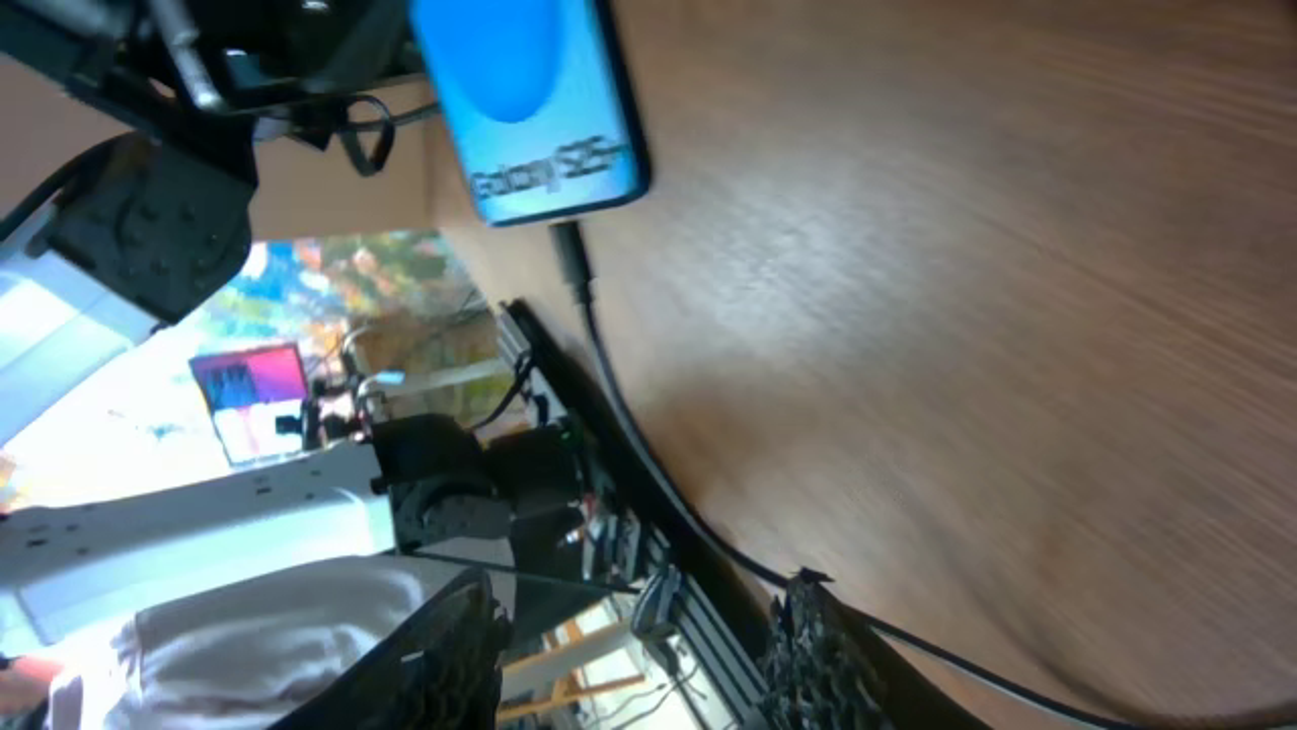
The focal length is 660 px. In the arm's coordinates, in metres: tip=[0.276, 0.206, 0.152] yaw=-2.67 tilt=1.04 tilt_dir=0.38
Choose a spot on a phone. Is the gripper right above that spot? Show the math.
Phone: at (519, 53)
Spot straight below the gripper: (1181, 390)
Gap right in the picture: about -0.108 m
Gap up in the picture: about 0.082 m
Picture right, in the arm's axes = (cos(yaw), sin(yaw)) = (cos(-2.67), sin(-2.67)) = (-0.891, -0.454)
Picture up, in the arm's axes = (-sin(yaw), cos(yaw)) = (0.454, -0.891)
Move = gap right * picture right + gap up * picture up = -0.108 * (-0.891, -0.454) + 0.082 * (0.454, -0.891) = (0.133, -0.024) m
Target = tip + move = (0.276, 0.206) + (0.133, -0.024) = (0.409, 0.182) m
Distance to move = sqrt(0.133^2 + (-0.024)^2) = 0.135 m
Lined up (within 0.02 m)? 0.135 >= 0.02, so no
